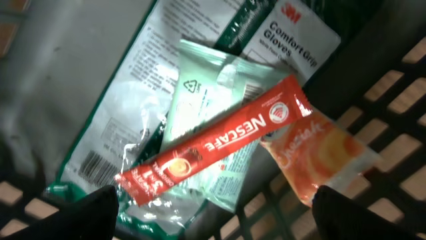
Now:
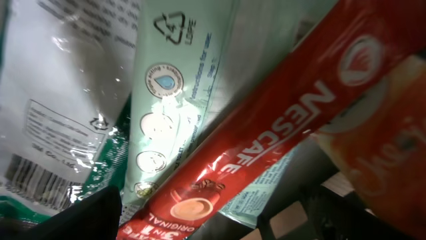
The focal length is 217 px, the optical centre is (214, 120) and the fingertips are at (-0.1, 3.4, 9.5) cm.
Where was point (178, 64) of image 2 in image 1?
[192, 101]
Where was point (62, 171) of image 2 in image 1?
[116, 162]
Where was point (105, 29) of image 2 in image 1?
[158, 84]
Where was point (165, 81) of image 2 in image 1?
[185, 108]
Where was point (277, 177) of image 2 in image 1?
[243, 168]
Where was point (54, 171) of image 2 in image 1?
[112, 161]
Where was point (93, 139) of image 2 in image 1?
[139, 141]
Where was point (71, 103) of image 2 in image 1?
[132, 120]
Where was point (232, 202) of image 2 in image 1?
[217, 184]
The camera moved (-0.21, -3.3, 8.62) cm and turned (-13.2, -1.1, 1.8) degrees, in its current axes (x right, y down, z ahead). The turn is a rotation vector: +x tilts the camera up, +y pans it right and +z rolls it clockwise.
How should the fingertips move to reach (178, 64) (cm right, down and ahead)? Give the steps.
In image 1: (192, 101)
Lens distortion: small
Without the rotation = (192, 101) rotated by (13.2, 1.1, -1.8) degrees = (194, 49)
Shift in x = 194 - 178 = 16 px
Pixels from centre = 194 - 214 = -20 px
Depth = (focal length · move right - pixels from centre · move ahead) / shift = (217 · (-0.21) - (-20) · 8.62) / 16 = (-45.57 - (-172.4)) / 16 = 126.83 / 16 = 7.9 cm
Right of the camera = (x - centre x) · depth / focal length = (178 - 214) · 7.9 / 217 = -1.3 cm
Down from the camera = (y - centre y) · depth / focal length = (64 - 120) · 7.9 / 217 = -2.0 cm
From the fingertips = (right, down, depth) - fingertips = (-1.3, -2.0, 7.9) - (-0.1, 3.4, 9.5) = (-1.2, -5.4, -1.6) cm
Would the fingertips close on that exact spot? no
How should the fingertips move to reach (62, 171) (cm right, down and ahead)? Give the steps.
In image 1: (116, 162)
Lens distortion: small
Without the rotation = (116, 162) rotated by (13.2, 1.1, -1.8) degrees = (123, 114)
Shift in x = 123 - 62 = 61 px
Pixels from centre = 123 - 214 = -91 px
Depth = (focal length · move right - pixels from centre · move ahead) / shift = (217 · (-0.21) - (-91) · 8.62) / 61 = (-45.57 - (-784.42)) / 61 = 738.85 / 61 = 12.1 cm
Right of the camera = (x - centre x) · depth / focal length = (62 - 214) · 12.1 / 217 = -8.5 cm
Down from the camera = (y - centre y) · depth / focal length = (171 - 120) · 12.1 / 217 = 2.8 cm
From the fingertips = (right, down, depth) - fingertips = (-8.5, 2.8, 12.1) - (-0.1, 3.4, 9.5) = (-8.4, -0.6, 2.6) cm
Would the fingertips close on that exact spot? no
